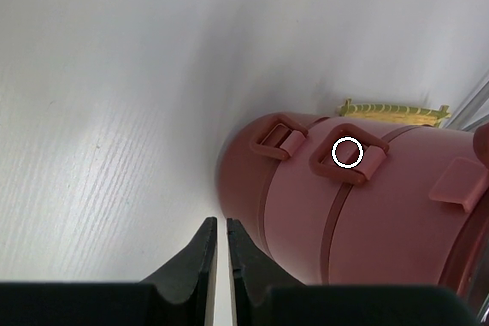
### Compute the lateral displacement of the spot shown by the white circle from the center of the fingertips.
right 2.8 inches

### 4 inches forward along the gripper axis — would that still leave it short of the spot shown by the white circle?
no

